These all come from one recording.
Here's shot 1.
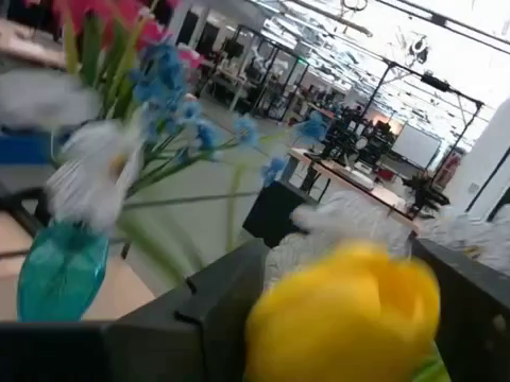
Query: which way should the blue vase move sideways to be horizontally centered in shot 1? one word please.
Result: Right
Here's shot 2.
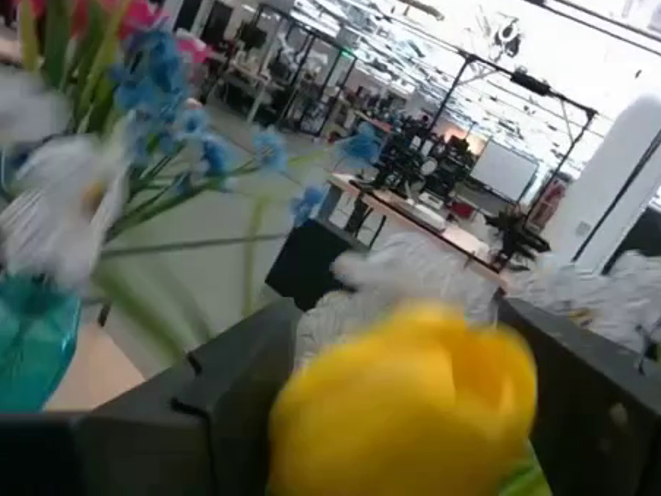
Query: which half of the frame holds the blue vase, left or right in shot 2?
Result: Left
